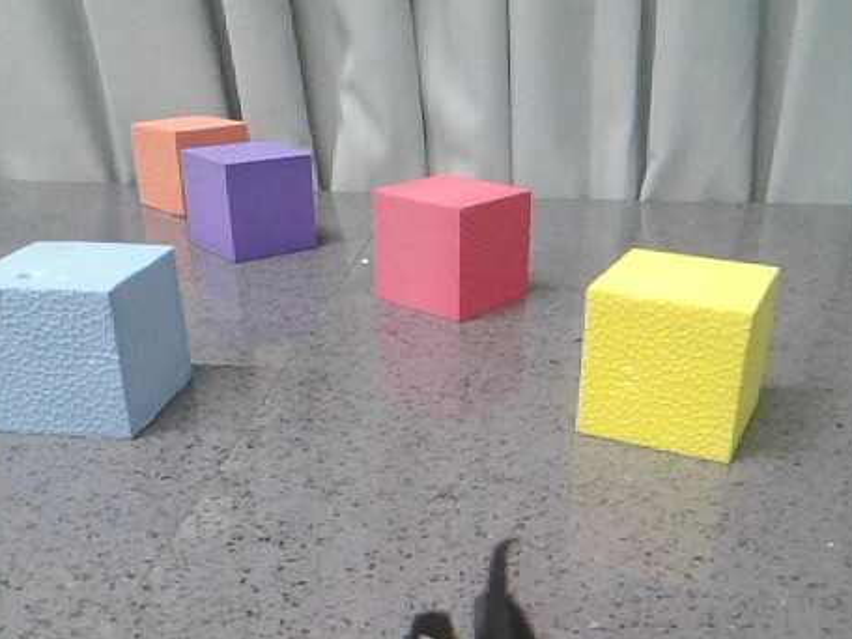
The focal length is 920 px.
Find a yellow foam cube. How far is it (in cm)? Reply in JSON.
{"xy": [677, 326], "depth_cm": 33.0}
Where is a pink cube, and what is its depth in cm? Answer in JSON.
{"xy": [453, 234], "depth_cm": 46.2}
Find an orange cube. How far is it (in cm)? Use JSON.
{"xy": [157, 141], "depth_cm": 65.8}
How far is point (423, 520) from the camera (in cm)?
30.6
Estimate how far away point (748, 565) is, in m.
0.284
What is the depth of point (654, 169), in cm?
73.3
